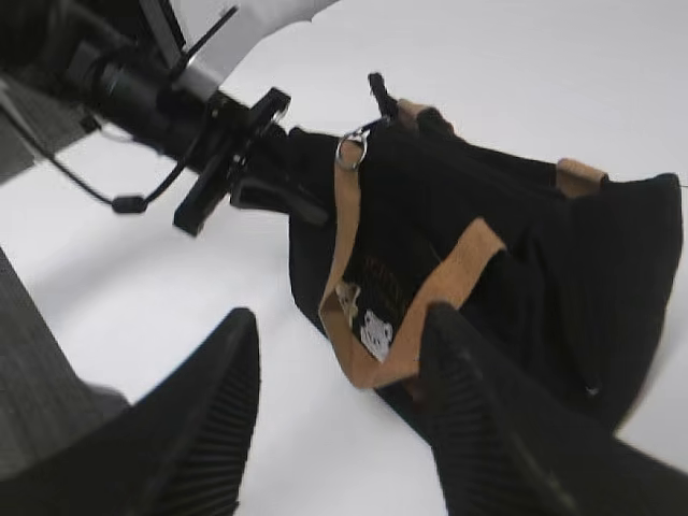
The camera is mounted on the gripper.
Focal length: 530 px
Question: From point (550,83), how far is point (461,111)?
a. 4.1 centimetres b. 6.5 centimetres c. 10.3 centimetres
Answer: c. 10.3 centimetres

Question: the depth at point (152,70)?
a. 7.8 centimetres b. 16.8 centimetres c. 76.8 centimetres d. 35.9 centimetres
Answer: d. 35.9 centimetres

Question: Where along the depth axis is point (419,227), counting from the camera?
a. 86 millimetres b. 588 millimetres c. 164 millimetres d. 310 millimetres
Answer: d. 310 millimetres

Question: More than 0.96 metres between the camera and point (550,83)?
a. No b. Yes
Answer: a. No

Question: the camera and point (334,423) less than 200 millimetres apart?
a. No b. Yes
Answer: a. No

